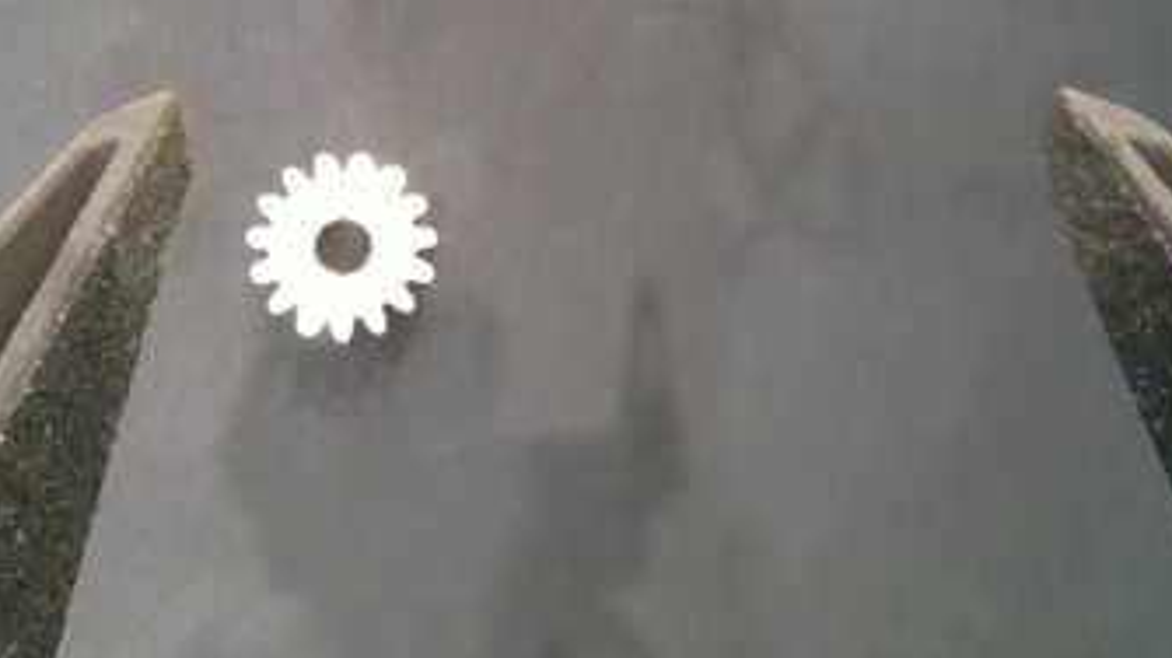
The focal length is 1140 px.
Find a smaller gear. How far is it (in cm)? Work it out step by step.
Location: (341, 243)
Opposite edges: (341, 166), (341, 341)
Size in the image = 341 − 166 = 175 px
Actual size ≈ 4.7 cm
Depth = focal length × actual size ÷ size in the image = 1140 × 4.7 ÷ 175 = 30.6 cm
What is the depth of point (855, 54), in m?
0.359
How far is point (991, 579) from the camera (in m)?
0.350
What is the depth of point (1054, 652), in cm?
35.0
